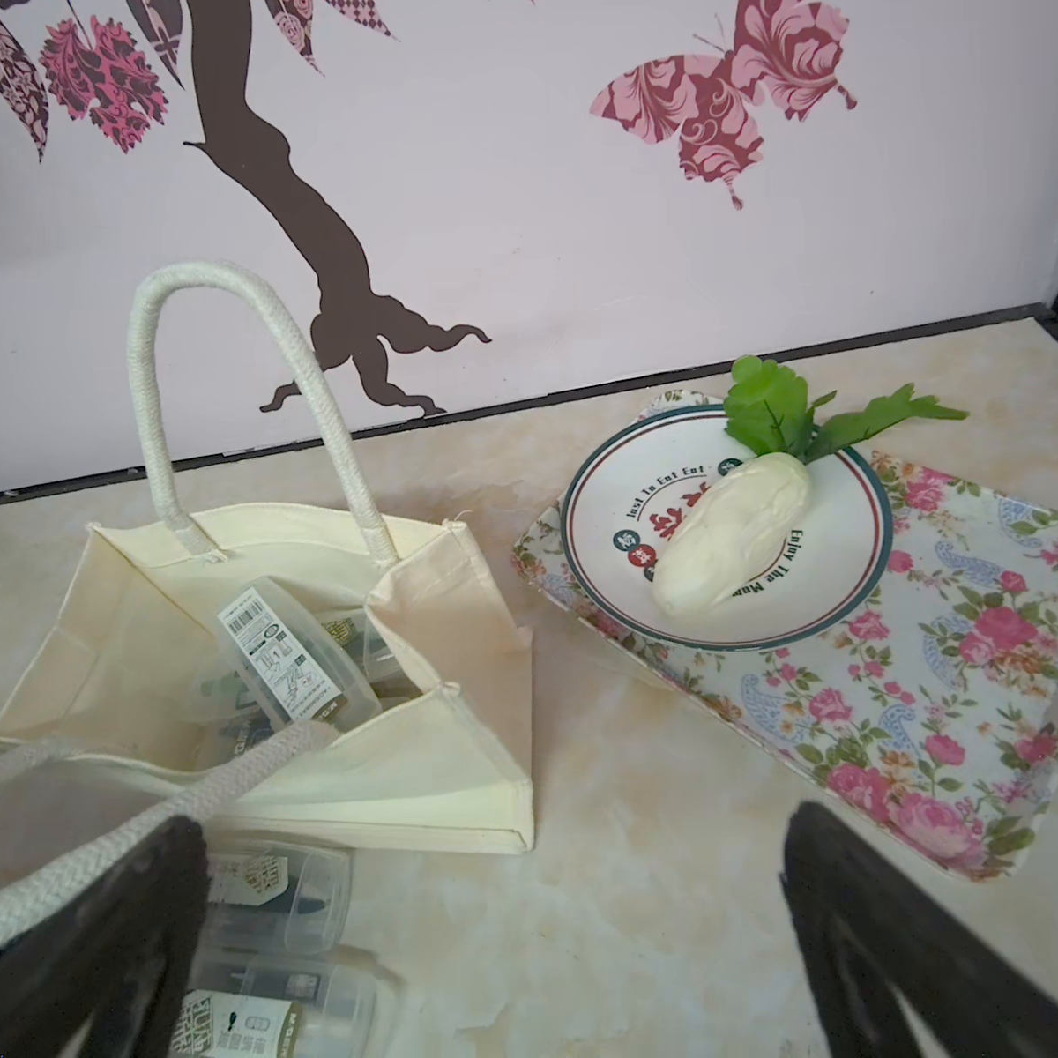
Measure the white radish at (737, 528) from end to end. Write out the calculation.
Real span ≈ 12.5 cm
Edge pixels: (669, 614), (795, 457)
Span in the image = √((795 - 669)² + (614 - 457)²) = 201 px
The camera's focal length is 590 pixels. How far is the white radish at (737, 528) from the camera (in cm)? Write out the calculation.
Distance = focal length · real span / span in the image = 590 · 12.5 / 201 = 36.7 cm
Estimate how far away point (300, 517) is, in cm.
31.4
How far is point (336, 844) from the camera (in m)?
0.332
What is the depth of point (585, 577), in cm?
39.2
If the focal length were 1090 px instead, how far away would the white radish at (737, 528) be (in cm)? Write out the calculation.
Distance = focal length · real span / span in the image = 1090 · 12.5 / 201 = 67.8 cm
